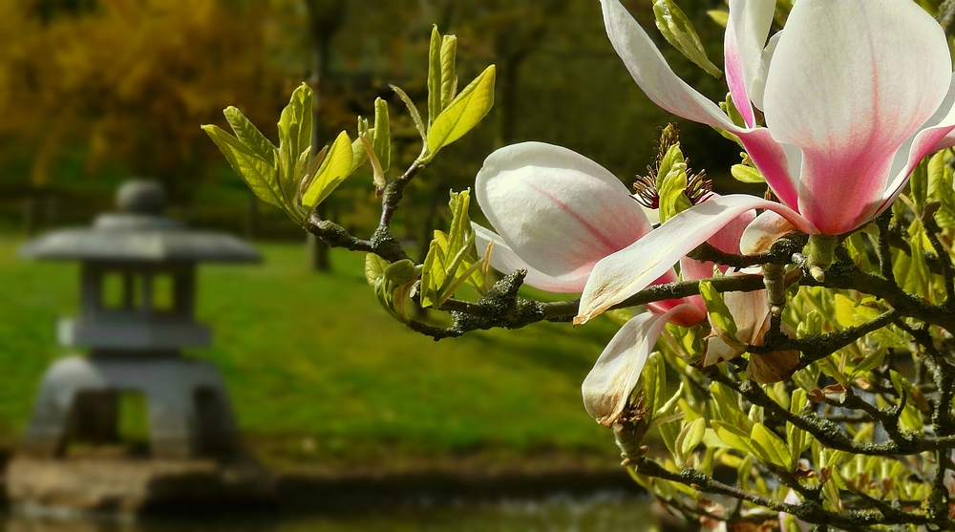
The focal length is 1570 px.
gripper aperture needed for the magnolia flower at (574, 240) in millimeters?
86
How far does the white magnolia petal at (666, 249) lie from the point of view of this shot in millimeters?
532
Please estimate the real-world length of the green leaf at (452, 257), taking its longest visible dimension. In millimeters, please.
42
